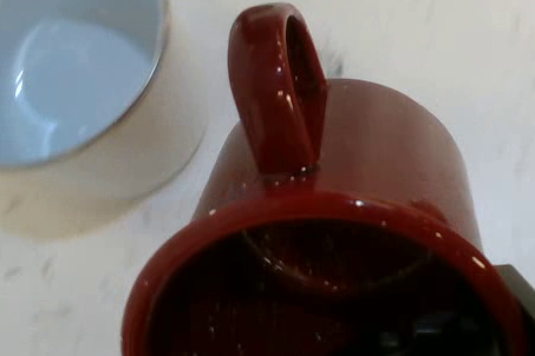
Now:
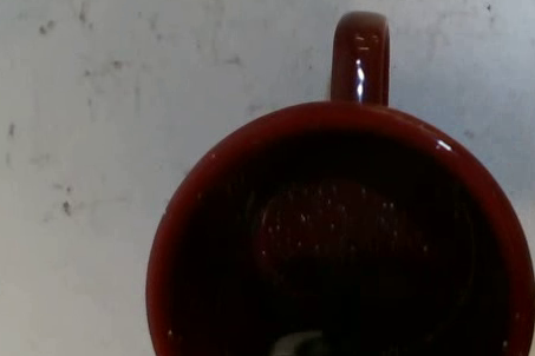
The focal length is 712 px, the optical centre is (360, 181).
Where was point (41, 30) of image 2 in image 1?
[5, 276]
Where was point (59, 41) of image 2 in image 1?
[18, 288]
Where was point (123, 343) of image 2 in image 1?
out of view
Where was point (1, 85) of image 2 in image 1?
out of view
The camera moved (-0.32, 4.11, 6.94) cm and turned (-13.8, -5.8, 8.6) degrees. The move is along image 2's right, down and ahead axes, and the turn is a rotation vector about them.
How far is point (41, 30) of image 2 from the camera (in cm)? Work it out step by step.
Same point in image 1: (5, 276)
Lens distortion: small
Without the rotation = (5, 276) rotated by (13.8, 5.8, -8.6) degrees = (99, 148)
Disparity in y = 148 − 30 = 118 px
Pixels from centre = 148 − 181 = -33 px
Depth = (focal length × move down − pixels from centre × move ahead) / disparity = (712 × 4.11 − (-33) × 6.94) / 118 = (2926.32 − (-229.02)) / 118 = 3155.34 / 118 = 26.7 cm
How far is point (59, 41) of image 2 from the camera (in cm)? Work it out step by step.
Same point in image 1: (18, 288)
Lens distortion: small
Without the rotation = (18, 288) rotated by (13.8, 5.8, -8.6) degrees = (113, 157)
Disparity in y = 157 − 41 = 116 px
Pixels from centre = 157 − 181 = -24 px
Depth = (focal length × move down − pixels from centre × move ahead) / disparity = (712 × 4.11 − (-24) × 6.94) / 116 = (2926.32 − (-166.56)) / 116 = 3092.88 / 116 = 26.7 cm
